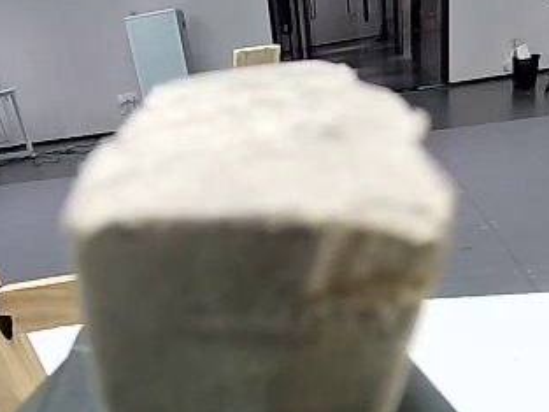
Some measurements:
Depth estimate for the spot at column 521, row 351, please.
A) 9.0 cm
B) 17.4 cm
C) 34.0 cm
Answer: C) 34.0 cm
What is the depth value of the spot at column 337, row 269?
A) 3.2 cm
B) 4.8 cm
Answer: B) 4.8 cm
Could you work out the distance between the spot at column 216, row 384 and the spot at column 356, row 260?
A) 3.9 cm
B) 1.9 cm
C) 8.0 cm
Answer: B) 1.9 cm
Estimate depth: the spot at column 335, row 355.
A) 2.6 cm
B) 1.3 cm
C) 5.2 cm
Answer: C) 5.2 cm
Need depth of the spot at column 356, row 260 from the camera.
A) 4.8 cm
B) 9.4 cm
Answer: A) 4.8 cm
how far away is the spot at column 253, row 356 from the spot at column 335, row 355
Answer: 0.8 cm.
I'm checking: the spot at column 253, row 356 further than 9 cm from the camera?
A) No
B) Yes
Answer: A) No
